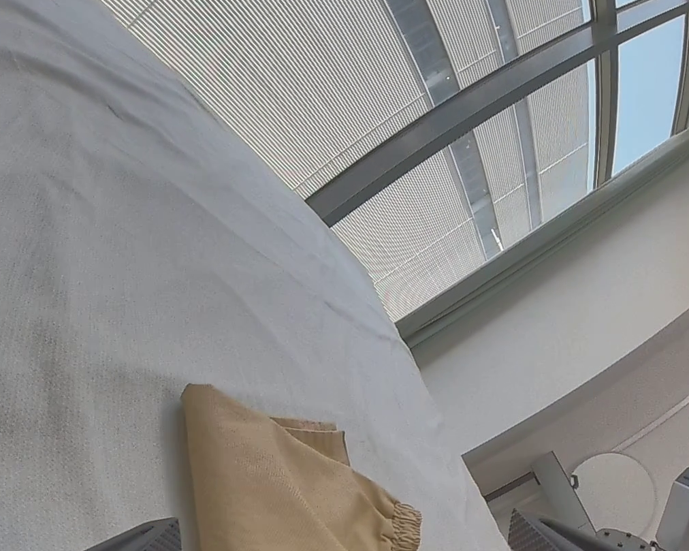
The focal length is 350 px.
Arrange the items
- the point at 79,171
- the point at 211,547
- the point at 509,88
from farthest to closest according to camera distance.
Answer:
the point at 509,88
the point at 79,171
the point at 211,547

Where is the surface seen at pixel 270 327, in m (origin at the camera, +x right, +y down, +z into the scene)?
(-0.089, 0.061, 0.416)

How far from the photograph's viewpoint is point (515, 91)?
1.33 meters

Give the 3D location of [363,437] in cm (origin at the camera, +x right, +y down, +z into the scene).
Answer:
(2.6, 21.4, 43.5)

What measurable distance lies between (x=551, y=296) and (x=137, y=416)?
2.22 m

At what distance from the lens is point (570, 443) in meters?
2.04

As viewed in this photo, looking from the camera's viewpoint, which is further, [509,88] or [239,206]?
[509,88]

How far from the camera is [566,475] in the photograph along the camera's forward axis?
1.94m

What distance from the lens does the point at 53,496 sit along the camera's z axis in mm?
108

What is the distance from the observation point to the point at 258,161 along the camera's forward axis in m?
1.08

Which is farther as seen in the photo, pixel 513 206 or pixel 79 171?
pixel 513 206

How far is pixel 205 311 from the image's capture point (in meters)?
0.32

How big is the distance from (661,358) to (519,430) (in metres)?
1.31

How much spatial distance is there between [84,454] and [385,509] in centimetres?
25.8

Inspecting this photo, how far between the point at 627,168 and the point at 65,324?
2.70 metres

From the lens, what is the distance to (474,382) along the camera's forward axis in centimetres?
192.4

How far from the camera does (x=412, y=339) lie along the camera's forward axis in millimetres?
2086

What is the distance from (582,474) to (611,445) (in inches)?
12.03

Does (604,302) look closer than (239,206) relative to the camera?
No

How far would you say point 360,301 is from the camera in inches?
41.25

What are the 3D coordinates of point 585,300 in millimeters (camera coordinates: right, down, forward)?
(1408, 97, 1829)

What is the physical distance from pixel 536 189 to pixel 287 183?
4.651 feet

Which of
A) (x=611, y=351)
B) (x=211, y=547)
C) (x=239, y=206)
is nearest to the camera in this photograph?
(x=211, y=547)
